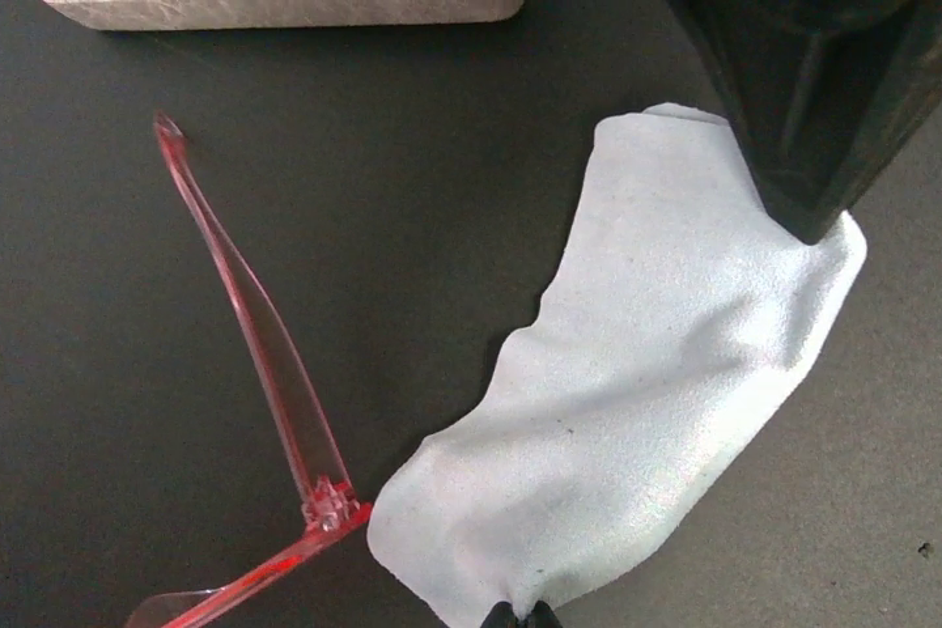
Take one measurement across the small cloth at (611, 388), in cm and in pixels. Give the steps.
Physical size ≈ 6.2 cm
Opposite edges: (515, 331), (731, 459)
Size in pixels = sqrt((731 - 515)^2 + (459 - 331)^2) = 251 px
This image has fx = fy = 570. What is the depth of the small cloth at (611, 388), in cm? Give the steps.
Distance from the camera = focal length * physical size / size in pixels = 570 * 6.2 / 251 = 14.1 cm
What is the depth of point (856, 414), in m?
0.14
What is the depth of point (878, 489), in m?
0.14
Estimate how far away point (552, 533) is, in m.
0.11
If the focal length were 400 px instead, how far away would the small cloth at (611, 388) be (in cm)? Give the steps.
Distance from the camera = focal length * physical size / size in pixels = 400 * 6.2 / 251 = 9.9 cm
